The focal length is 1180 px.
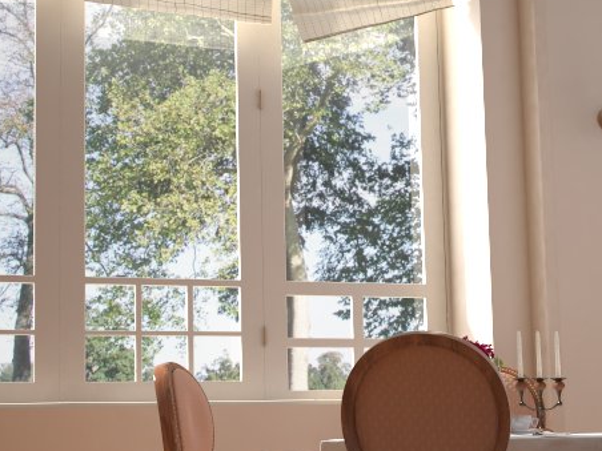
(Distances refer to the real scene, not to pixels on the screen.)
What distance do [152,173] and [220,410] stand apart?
100 cm

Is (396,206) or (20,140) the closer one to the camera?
(20,140)

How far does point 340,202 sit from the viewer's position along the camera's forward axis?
198 inches

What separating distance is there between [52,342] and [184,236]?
0.69 metres

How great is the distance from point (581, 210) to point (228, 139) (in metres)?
1.47

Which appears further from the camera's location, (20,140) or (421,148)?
(421,148)

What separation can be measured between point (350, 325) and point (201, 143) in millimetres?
984

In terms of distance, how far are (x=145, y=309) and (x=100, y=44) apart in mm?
1088

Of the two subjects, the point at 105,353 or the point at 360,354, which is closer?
the point at 105,353

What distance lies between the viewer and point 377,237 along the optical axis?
16.6 ft

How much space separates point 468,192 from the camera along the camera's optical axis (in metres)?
5.04

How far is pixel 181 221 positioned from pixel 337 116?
843 millimetres

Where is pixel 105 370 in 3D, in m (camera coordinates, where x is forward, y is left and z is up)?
(4.58, 0.77, -0.57)

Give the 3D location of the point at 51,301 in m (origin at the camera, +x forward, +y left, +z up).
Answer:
(4.54, 0.97, -0.29)

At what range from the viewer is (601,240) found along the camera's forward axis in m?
4.85

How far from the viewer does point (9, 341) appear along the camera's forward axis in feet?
14.7

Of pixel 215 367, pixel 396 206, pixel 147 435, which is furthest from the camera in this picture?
pixel 396 206

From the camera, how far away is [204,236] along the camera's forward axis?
4808 mm

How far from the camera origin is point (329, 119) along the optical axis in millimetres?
5087

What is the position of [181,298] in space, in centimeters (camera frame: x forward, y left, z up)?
(473, 48, -30)

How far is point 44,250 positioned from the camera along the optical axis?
457 cm

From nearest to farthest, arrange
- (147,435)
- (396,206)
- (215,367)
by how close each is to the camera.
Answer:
(147,435) → (215,367) → (396,206)

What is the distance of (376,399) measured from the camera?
8.88 ft
